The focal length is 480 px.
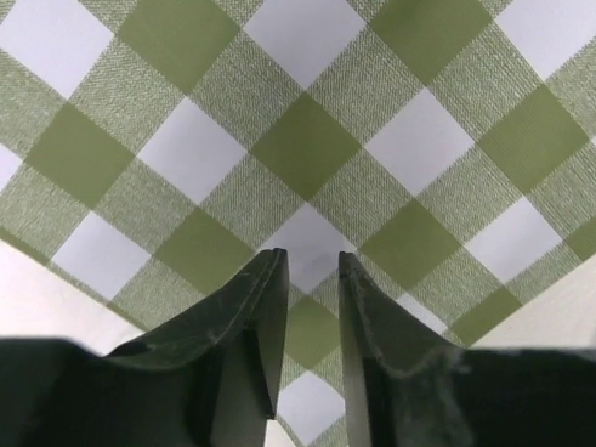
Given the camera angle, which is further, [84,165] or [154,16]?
[84,165]

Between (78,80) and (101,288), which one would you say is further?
(101,288)

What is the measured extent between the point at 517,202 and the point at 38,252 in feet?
0.525

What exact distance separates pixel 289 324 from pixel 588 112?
120 mm

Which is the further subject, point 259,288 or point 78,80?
point 78,80

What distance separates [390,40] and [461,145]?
0.126ft

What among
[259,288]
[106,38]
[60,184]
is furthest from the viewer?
[60,184]

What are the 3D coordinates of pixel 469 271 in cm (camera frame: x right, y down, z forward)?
(5.9, 1.7, 16.2)

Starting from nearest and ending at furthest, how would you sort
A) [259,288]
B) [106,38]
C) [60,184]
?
1. [259,288]
2. [106,38]
3. [60,184]

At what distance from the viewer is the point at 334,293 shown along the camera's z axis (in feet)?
0.552

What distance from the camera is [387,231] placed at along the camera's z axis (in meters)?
0.157

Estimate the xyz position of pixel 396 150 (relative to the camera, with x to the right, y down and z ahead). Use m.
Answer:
(0.030, -0.022, 0.144)

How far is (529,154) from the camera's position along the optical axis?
0.466 feet

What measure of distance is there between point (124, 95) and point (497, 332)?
149mm

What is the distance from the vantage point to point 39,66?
0.137 m

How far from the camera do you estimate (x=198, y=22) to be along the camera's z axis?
0.129 m

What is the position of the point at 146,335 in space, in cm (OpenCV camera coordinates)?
(-2.6, 1.9, 8.4)

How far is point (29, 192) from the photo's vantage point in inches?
6.10

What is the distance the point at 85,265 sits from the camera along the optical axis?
167mm

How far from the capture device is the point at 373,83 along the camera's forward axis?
13.5cm

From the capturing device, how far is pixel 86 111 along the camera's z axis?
0.142 metres

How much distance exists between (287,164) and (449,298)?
76 millimetres

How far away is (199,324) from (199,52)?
0.264 feet
